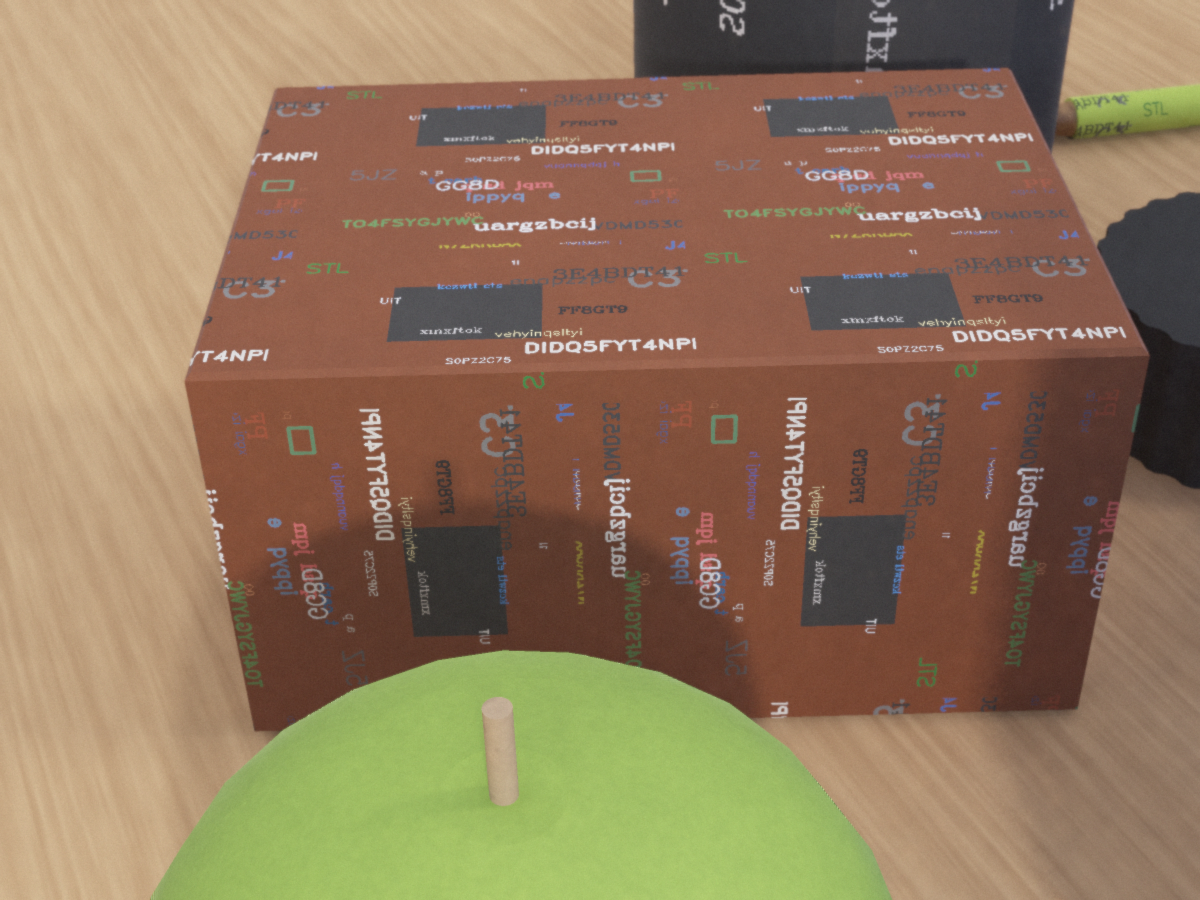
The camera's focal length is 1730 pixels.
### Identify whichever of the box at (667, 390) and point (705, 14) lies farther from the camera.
Point (705, 14).

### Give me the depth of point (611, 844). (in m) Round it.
0.14 meters.

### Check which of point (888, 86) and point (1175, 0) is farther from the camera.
Point (1175, 0).

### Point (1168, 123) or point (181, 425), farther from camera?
Point (1168, 123).

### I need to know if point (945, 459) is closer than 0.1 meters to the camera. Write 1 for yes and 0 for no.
0

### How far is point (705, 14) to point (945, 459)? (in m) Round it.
0.12 meters.

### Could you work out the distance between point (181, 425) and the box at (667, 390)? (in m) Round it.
0.13 meters.

